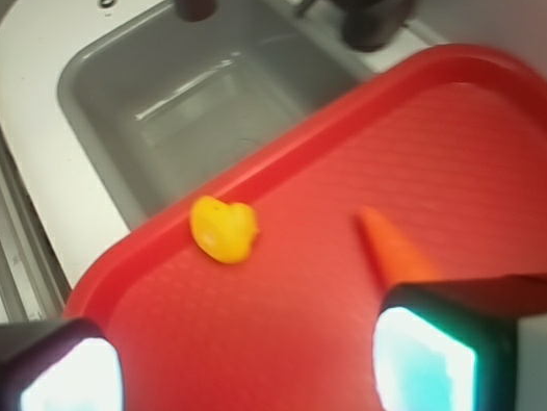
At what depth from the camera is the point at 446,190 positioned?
6.93 inches

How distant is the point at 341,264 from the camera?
0.164 m

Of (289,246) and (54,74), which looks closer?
(289,246)

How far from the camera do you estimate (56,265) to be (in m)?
0.179

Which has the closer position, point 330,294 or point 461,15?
point 330,294

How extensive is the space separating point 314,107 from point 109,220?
16.3cm

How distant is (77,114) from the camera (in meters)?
0.213

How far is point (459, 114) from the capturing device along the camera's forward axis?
193 mm

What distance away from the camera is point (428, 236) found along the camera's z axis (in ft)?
0.547

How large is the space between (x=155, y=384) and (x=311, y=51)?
0.222 m

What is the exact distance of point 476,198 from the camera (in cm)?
17.4

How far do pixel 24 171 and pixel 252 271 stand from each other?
162 mm

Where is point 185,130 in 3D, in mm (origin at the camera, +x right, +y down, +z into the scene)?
(-68, -59, 266)

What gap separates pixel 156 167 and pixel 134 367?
148mm

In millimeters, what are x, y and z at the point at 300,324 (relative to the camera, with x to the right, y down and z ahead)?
(12, 53, 153)

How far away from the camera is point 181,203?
0.166 metres

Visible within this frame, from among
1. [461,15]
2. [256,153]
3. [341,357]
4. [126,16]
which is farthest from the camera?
[126,16]

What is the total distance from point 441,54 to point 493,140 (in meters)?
0.057

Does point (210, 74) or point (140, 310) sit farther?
point (210, 74)

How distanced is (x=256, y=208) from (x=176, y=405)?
0.099 meters

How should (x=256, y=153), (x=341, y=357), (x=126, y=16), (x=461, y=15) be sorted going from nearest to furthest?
(x=341, y=357) → (x=256, y=153) → (x=461, y=15) → (x=126, y=16)

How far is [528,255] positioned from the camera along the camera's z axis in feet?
0.527

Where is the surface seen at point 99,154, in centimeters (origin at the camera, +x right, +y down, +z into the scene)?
(-10.6, -3.2, 20.2)
